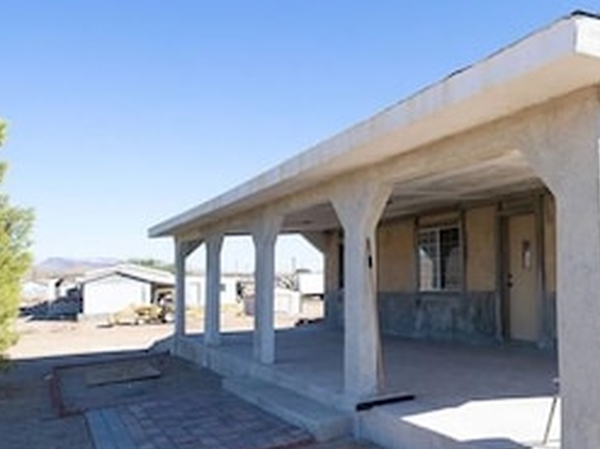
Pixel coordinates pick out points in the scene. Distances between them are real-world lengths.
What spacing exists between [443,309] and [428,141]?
7.66m

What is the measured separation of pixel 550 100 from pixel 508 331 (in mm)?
7779

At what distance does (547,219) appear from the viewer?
9674 millimetres

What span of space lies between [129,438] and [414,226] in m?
7.76

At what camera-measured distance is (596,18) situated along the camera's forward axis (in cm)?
323

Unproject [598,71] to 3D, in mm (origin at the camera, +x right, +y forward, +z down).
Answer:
(1894, 3513, -991)

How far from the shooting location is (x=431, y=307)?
13128mm

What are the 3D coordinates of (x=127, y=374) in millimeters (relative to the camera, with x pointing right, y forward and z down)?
(-3261, 13709, 3111)

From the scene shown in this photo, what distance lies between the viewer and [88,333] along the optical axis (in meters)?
27.4

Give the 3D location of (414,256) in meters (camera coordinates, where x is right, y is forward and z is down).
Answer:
(2.73, 13.90, 0.74)

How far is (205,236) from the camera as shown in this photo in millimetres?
14275

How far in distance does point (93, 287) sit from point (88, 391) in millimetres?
25209

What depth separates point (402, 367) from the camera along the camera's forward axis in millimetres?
9425

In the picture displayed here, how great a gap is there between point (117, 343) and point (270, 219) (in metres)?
13.9

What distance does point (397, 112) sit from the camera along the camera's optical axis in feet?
17.1

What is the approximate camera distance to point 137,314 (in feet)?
106

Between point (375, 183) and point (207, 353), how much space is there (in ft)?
26.1

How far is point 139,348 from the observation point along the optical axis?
20.4 m
